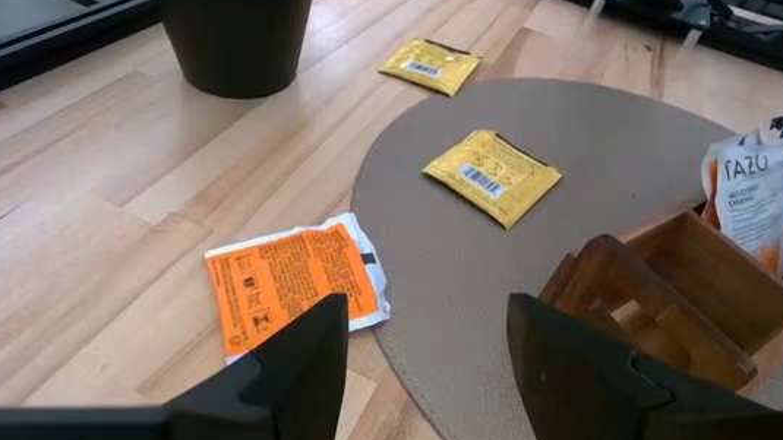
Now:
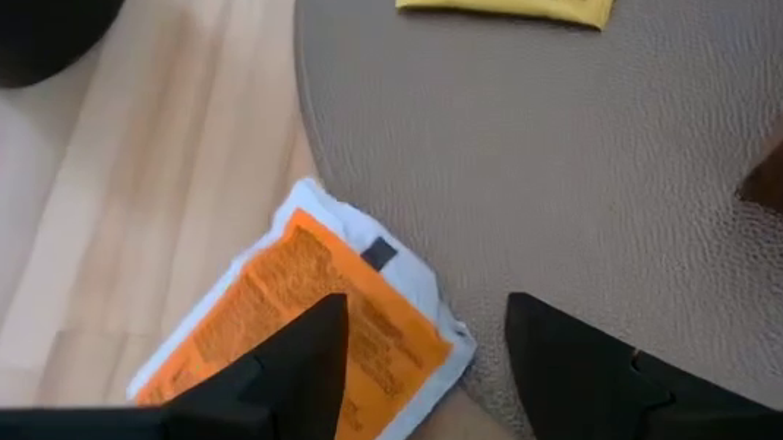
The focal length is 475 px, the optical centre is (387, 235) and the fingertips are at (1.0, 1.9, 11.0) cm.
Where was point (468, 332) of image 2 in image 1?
[387, 310]
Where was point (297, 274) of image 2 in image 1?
[327, 245]
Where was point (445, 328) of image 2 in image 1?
[379, 302]
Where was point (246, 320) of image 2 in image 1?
[292, 251]
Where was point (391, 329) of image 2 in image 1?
[357, 289]
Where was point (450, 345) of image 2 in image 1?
[377, 309]
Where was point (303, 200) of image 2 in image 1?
[345, 221]
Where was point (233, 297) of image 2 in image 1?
[290, 240]
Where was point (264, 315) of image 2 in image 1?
[302, 253]
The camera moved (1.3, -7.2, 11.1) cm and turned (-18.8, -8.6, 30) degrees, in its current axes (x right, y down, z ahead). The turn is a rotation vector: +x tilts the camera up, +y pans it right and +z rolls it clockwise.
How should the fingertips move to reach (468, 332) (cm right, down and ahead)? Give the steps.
Same point in image 1: (387, 310)
Lens distortion: small
Without the rotation = (387, 310) rotated by (18.8, 8.6, -30) degrees = (454, 130)
Parallax in y = 130 - 332 = -202 px
Pixels from centre = 130 - 235 = -105 px
Depth = (focal length * move down - pixels from centre * move ahead) / parallax = (475 * (-7.2) - (-105) * 11.1) / (-202) = (-3420 - (-1165.5)) / (-202) = -2254.5 / (-202) = 11.2 cm
Right of the camera = (x - centre x) * depth / focal length = (468 - 387) * 11.2 / 475 = 1.9 cm
Down from the camera = (y - centre y) * depth / focal length = (332 - 235) * 11.2 / 475 = 2.3 cm
From the fingertips = (right, down, depth) - fingertips = (1.9, 2.3, 11.2) - (1.0, 1.9, 11.0) = (0.9, 0.4, 0.2) cm
If I closed now, would that point be between the fingertips? yes
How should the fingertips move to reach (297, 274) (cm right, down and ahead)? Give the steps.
Same point in image 1: (327, 245)
Lens distortion: small
Without the rotation = (327, 245) rotated by (18.8, 8.6, -30) degrees = (367, 104)
Parallax in y = 104 - 274 = -170 px
Pixels from centre = 104 - 235 = -131 px
Depth = (focal length * move down - pixels from centre * move ahead) / parallax = (475 * (-7.2) - (-131) * 11.1) / (-170) = (-3420 - (-1454.1)) / (-170) = -1965.9 / (-170) = 11.6 cm
Right of the camera = (x - centre x) * depth / focal length = (297 - 387) * 11.6 / 475 = -2.2 cm
Down from the camera = (y - centre y) * depth / focal length = (274 - 235) * 11.6 / 475 = 1.0 cm
From the fingertips = (right, down, depth) - fingertips = (-2.2, 1.0, 11.6) - (1.0, 1.9, 11.0) = (-3.2, -0.9, 0.6) cm
If I closed now, would that point be between the fingertips? maybe
